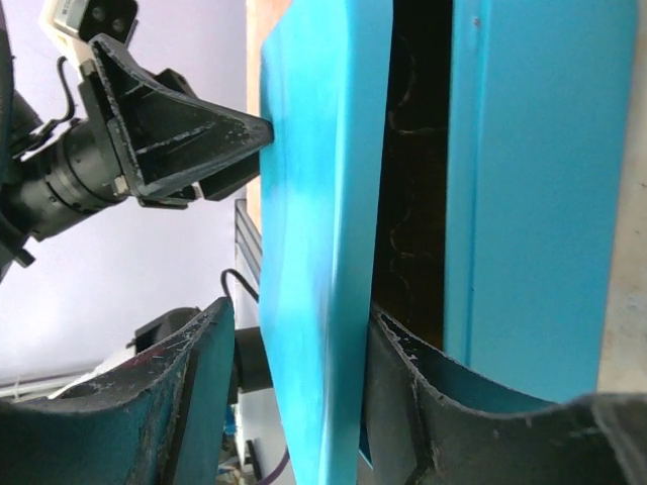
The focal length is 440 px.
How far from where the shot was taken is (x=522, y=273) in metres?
0.13

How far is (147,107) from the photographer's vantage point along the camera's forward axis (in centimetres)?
24.3

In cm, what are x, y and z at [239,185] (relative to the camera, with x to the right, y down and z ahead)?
(-5.9, -4.0, 30.3)

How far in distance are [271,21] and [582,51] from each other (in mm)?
372

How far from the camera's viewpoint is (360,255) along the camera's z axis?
4.43 inches

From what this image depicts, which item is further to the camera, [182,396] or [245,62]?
[245,62]

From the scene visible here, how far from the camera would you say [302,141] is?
155mm

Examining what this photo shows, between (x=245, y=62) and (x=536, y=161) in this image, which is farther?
(x=245, y=62)

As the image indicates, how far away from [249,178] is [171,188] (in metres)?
0.06

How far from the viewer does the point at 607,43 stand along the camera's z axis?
4.84 inches

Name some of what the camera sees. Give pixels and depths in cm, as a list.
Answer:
- lid (325, 202): 12.1 cm

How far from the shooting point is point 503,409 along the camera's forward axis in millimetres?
63

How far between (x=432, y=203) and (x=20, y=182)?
10.61 inches

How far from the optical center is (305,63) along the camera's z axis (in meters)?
0.15

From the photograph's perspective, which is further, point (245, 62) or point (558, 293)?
point (245, 62)

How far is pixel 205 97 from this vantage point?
0.59 metres

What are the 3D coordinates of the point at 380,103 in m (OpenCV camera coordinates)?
(0.013, -0.033, 0.105)

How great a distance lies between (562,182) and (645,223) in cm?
2.7
